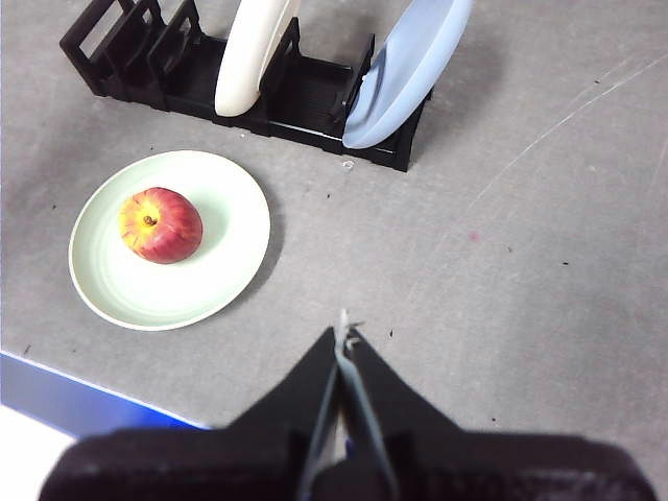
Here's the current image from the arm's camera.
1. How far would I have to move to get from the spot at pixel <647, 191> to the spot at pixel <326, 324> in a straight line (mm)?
About 362mm apart.
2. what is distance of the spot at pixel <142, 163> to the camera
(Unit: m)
0.505m or so.
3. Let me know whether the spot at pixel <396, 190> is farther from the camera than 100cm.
no
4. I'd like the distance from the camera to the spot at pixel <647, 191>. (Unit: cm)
The spot at pixel <647, 191> sits about 49.3cm away.
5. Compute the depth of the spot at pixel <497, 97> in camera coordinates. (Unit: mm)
The camera is 554mm from the spot at pixel <497, 97>.
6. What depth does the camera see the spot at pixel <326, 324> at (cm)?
About 45.0cm.
